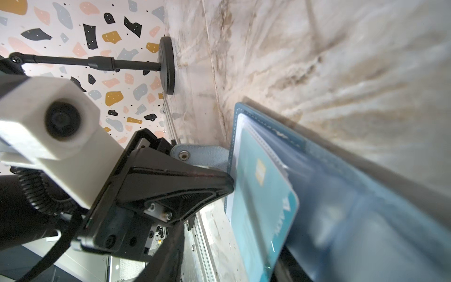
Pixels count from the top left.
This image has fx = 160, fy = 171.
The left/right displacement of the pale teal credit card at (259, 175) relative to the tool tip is 1.8 cm right.
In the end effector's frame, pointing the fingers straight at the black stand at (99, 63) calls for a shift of 24.0 cm left and 7.6 cm up.
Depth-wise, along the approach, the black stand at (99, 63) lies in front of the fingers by 26.9 cm.
